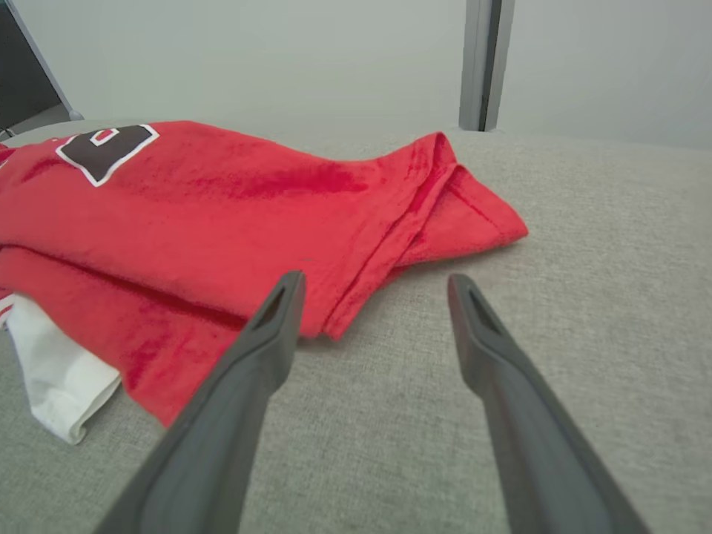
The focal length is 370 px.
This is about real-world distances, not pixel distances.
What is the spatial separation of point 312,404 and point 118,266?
4.34 inches

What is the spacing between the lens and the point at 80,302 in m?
0.172

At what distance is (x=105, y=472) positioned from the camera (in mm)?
139

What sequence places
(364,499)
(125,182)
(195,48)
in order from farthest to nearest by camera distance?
1. (195,48)
2. (125,182)
3. (364,499)

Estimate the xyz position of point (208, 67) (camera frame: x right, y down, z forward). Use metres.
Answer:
(-0.290, -0.393, 0.719)

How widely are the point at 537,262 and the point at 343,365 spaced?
0.113 m

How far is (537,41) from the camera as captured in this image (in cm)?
49.3

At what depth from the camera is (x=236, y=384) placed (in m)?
0.072

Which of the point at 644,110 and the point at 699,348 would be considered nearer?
the point at 699,348

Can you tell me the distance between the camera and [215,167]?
20.4cm

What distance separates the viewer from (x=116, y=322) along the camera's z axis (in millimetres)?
172

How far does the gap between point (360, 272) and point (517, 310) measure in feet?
0.244

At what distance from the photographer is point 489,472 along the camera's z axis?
0.391ft

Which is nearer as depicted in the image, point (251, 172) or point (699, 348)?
point (699, 348)

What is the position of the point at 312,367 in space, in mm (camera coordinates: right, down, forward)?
(-18, 42, 155)

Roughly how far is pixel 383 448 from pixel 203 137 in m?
0.184

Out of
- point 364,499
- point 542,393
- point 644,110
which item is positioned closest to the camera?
point 542,393

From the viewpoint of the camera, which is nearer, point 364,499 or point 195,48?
point 364,499

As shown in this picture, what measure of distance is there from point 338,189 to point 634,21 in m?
0.512

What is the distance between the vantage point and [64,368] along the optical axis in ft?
0.519

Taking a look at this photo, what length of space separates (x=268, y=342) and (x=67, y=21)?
105.6 cm

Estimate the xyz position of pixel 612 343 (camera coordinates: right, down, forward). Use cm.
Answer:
(10.9, 3.2, 14.5)

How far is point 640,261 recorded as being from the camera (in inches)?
6.97
